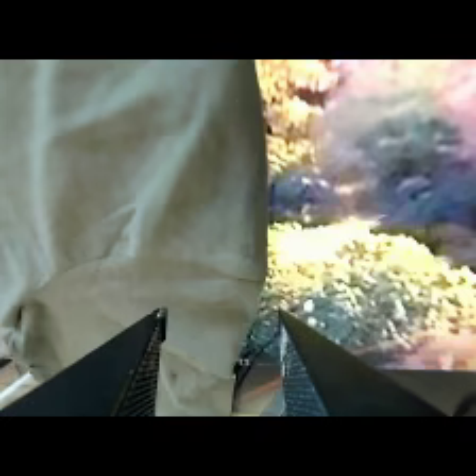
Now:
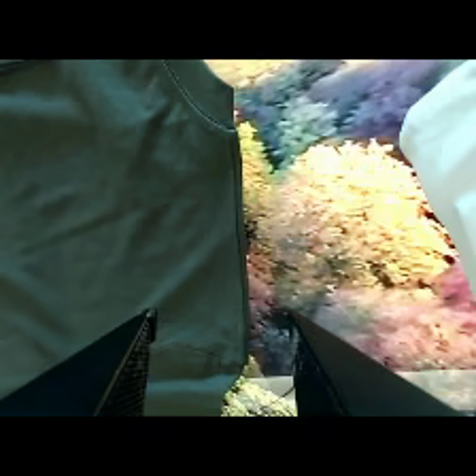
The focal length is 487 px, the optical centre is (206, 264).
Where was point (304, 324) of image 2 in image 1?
on the gripper
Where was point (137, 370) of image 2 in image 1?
on the gripper
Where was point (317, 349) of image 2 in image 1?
on the gripper
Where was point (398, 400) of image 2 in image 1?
on the gripper
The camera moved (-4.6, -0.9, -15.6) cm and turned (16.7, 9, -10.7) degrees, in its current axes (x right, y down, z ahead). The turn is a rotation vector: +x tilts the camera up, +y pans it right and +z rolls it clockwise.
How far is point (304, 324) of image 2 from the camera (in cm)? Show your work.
Match in image 1: it moves with the camera, so can't triangulate
Depth ≈ 15.1 cm
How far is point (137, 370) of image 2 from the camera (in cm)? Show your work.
Match in image 1: it moves with the camera, so can't triangulate
Depth ≈ 14.4 cm
